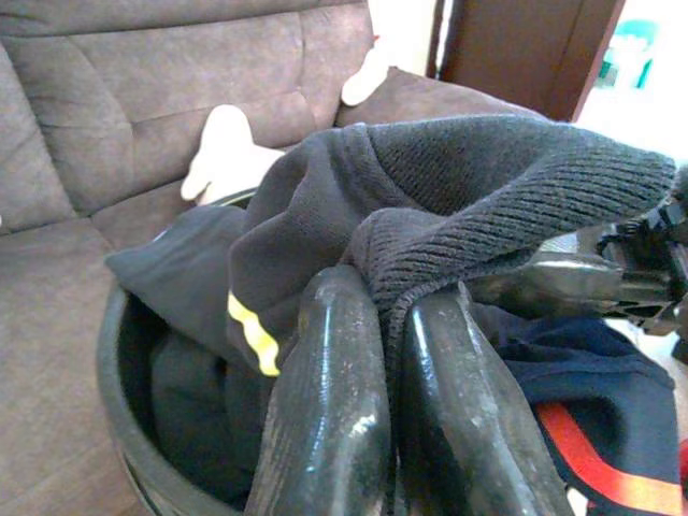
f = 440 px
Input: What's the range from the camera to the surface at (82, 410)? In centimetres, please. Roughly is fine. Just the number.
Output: 51
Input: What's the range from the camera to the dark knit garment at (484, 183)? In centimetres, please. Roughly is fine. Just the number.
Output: 10
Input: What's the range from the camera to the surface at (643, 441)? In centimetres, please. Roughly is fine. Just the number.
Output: 18
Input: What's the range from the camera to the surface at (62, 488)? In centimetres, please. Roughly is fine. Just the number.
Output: 50
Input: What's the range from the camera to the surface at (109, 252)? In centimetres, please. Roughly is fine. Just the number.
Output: 71
